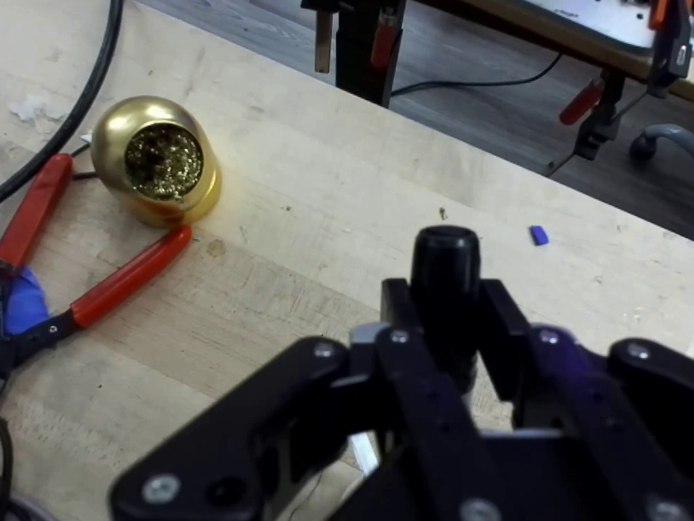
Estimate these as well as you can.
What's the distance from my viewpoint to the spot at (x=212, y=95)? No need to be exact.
0.38 m.
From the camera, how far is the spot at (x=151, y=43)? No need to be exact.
0.39 m.
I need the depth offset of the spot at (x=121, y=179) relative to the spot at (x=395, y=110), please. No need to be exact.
-1.12 m.
